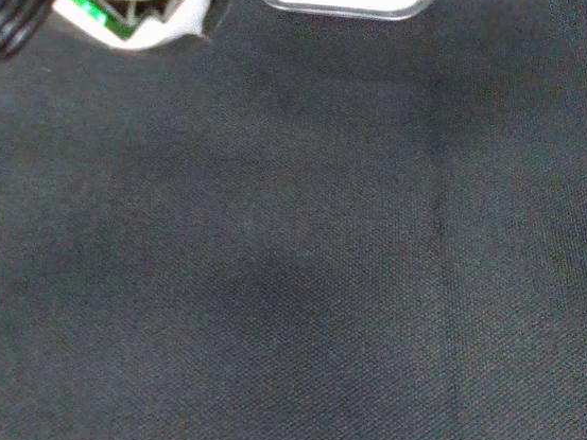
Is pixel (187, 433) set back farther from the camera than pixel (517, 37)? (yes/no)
no
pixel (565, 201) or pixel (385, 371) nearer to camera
pixel (385, 371)
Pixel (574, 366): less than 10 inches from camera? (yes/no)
yes
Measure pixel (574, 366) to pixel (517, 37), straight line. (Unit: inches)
3.6
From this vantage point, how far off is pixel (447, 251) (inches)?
5.8
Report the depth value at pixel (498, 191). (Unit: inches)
6.1
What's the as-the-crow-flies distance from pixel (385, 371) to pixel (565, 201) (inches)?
2.4
